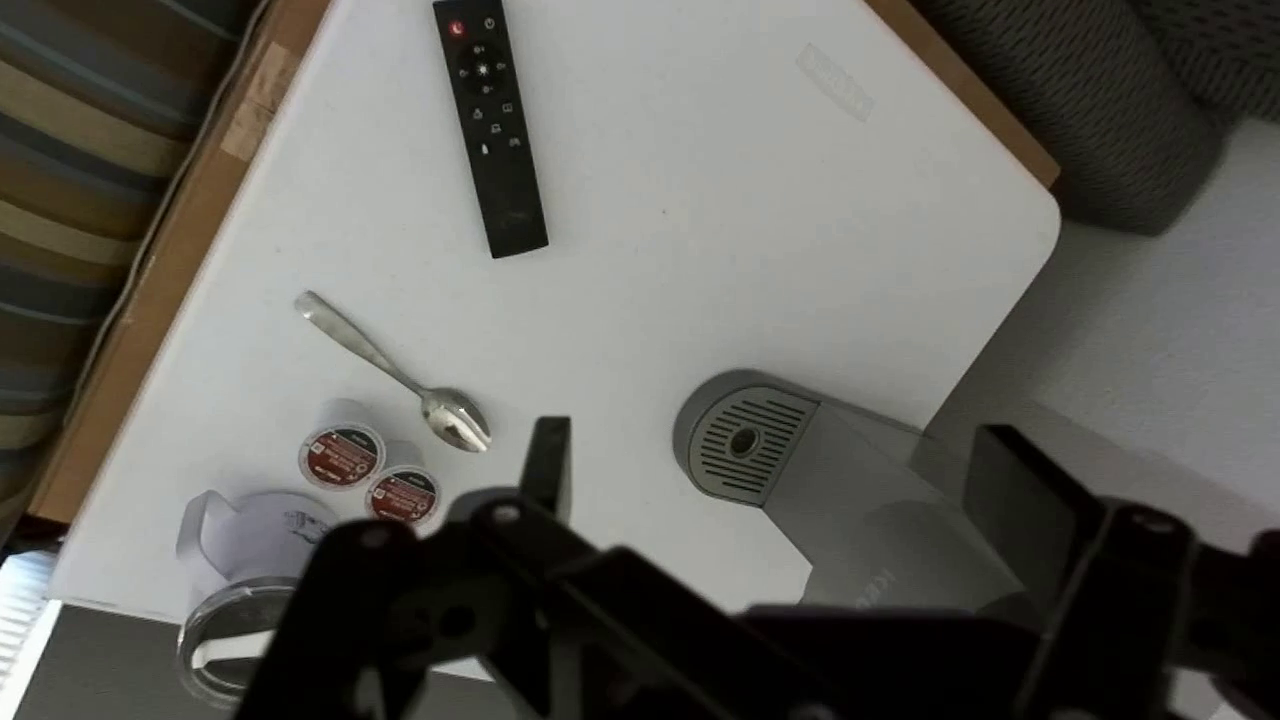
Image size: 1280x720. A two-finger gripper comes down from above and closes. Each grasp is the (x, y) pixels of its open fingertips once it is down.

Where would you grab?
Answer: [[352, 492], [401, 428]]

